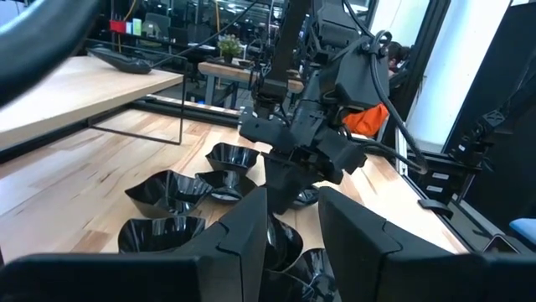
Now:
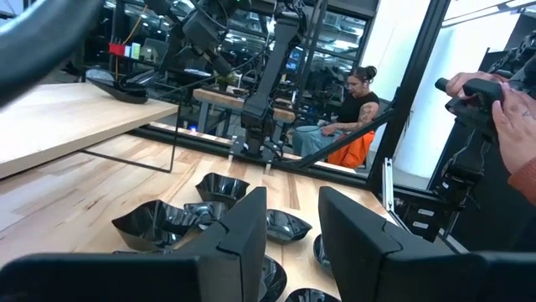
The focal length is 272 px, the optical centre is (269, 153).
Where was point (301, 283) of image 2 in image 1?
[315, 244]
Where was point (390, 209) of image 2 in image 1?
[404, 173]
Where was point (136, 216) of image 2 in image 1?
[148, 187]
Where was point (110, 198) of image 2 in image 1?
[123, 170]
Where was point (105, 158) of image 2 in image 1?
[115, 133]
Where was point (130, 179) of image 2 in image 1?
[140, 152]
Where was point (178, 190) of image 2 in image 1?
[189, 161]
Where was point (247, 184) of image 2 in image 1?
[257, 153]
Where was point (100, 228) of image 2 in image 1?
[115, 199]
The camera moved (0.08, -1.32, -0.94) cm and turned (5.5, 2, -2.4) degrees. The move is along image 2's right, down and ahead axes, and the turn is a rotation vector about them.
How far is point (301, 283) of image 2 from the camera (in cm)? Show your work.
Same point in image 1: (315, 244)
Lens distortion: small
Corrected for the turn = (315, 244) rotated by (-5.5, -2, 2.4) degrees = (302, 275)
Parallax in y = 275 - 283 = -8 px, too small to triangulate
Depth by eye ≈ 35.4 cm
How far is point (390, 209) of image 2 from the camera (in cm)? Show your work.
Same point in image 1: (404, 173)
Lens distortion: small
Corrected for the turn = (404, 173) rotated by (-5.5, -2, 2.4) degrees = (392, 204)
Parallax in y = 204 - 209 = -5 px, too small to triangulate
Depth by eye ≈ 67.4 cm
